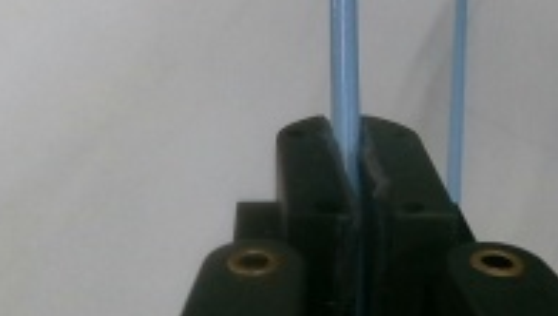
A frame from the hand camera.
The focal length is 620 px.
Operator: Find the real distance, not the image one, between the spot at pixel (x=1, y=251) and the spot at pixel (x=69, y=251). [millimeters]
Robot: 30 mm
Operator: Compute the depth of the spot at pixel (x=69, y=251) in camera coordinates. [millimeters]
Robot: 276 mm
Operator: Estimate the distance that separates the spot at pixel (x=405, y=163) and the spot at pixel (x=72, y=89). [millimeters]
Robot: 260 mm
Operator: The spot at pixel (x=15, y=263) to the spot at pixel (x=328, y=72), how far (millimeters)?
Robot: 179 mm
Operator: How much more distant than the spot at pixel (x=556, y=243) is the spot at pixel (x=328, y=72) (millimeters)?
Robot: 49 mm
Operator: Where along the depth axis is the spot at pixel (x=72, y=89), counting from the camera (millimeters)?
Robot: 325 mm
